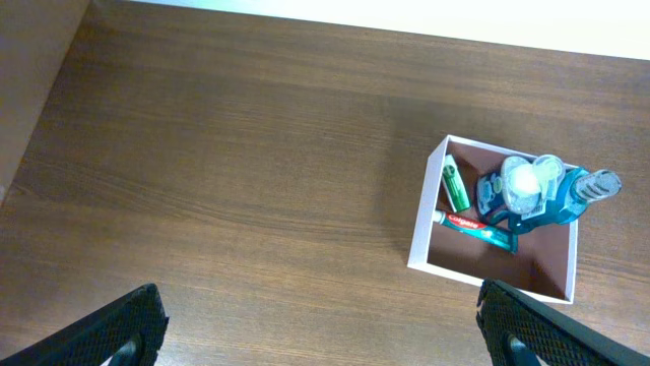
From the tips of the fingers, how far forward along the approach axis is the teal mouthwash bottle seen at (x=585, y=188)? Give it in centimetres. Roughly is fine. Format: JSON -> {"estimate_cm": 27}
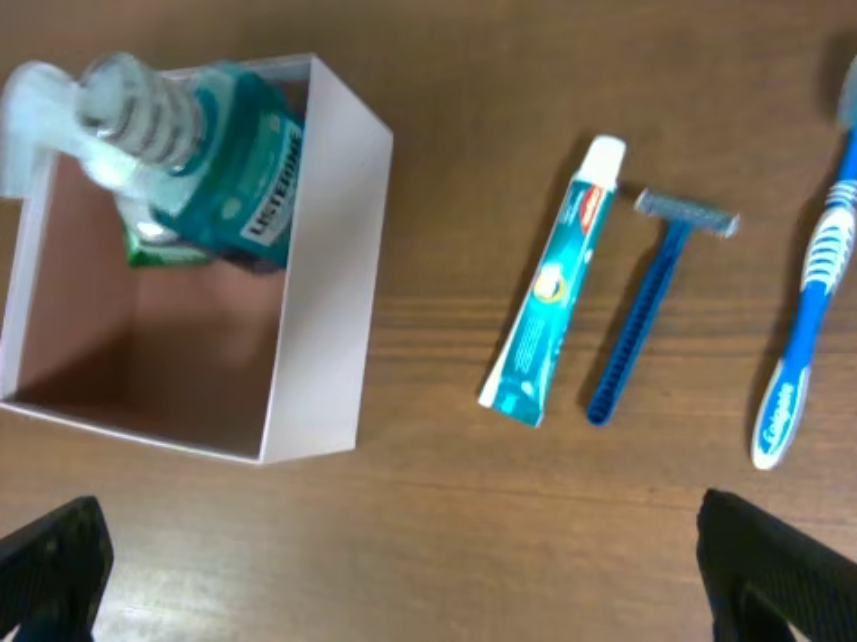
From the tips of the fingers, how far forward along the approach axis is the teal toothpaste tube seen at (x=520, y=381)? Give it in centimetres. Roughly is fine. Format: JSON -> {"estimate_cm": 19}
